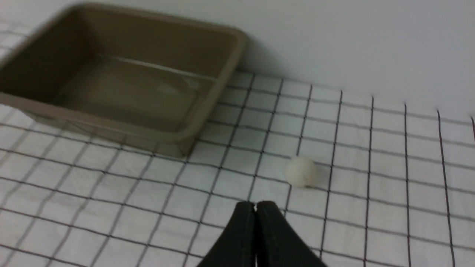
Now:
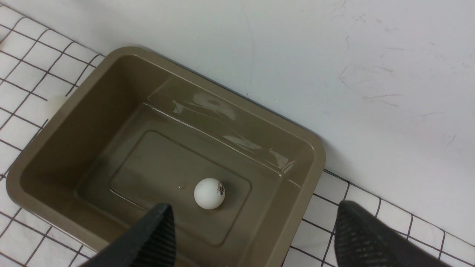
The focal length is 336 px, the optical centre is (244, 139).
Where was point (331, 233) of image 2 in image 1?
[272, 113]
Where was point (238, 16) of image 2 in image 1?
out of view
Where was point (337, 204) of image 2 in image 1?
[275, 94]
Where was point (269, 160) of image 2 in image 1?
[211, 73]
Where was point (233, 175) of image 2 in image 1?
[182, 90]
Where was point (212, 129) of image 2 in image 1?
[159, 60]
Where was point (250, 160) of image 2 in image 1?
[195, 78]
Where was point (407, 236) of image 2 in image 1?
[340, 104]
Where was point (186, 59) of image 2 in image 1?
out of view
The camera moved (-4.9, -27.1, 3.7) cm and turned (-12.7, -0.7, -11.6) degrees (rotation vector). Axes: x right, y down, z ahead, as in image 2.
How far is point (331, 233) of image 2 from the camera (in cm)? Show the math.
Same point in image 1: (272, 113)
Lens distortion: small
Corrected for the turn = (272, 113) rotated by (12.7, 0.7, 11.6) degrees = (290, 43)
Disparity in y = 43 - 233 = -190 px
Pixels from centre = 43 - 139 = -96 px
Depth = (focal length * move down - pixels from centre * move ahead) / disparity = (336 * (-27.1) - (-96) * 3.7) / (-190) = (-9105.6 - (-355.2)) / (-190) = -8750.4 / (-190) = 46.1 cm
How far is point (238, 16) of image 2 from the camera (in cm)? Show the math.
Same point in image 1: out of view, so can't triangulate
Depth ≈ 31.7 cm
